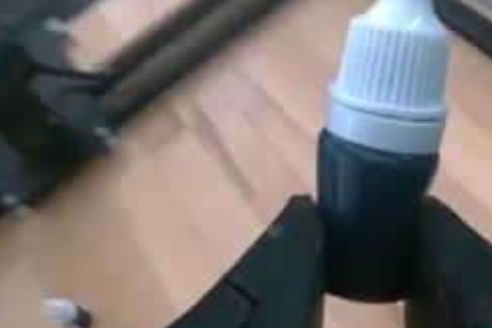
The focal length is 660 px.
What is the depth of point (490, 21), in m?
0.566
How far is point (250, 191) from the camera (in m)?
0.570
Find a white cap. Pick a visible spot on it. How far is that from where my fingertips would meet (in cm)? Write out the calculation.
Where the fingertips would meet: pixel (361, 247), depth ≈ 10.9 cm
White cap: pixel (387, 114), depth ≈ 9.2 cm
Ahead = object depth - fingertip depth = 9.2 - 10.9 = -1.7 cm
Right of the fingertips ≈ 0.2 cm
Down from the fingertips ≈ -2.1 cm
Straight-line distance = √(ahead² + right² + down²) = √((-1.7)² + 0.2² + (-2.1)²) = 2.7 cm
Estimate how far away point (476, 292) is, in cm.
7.3
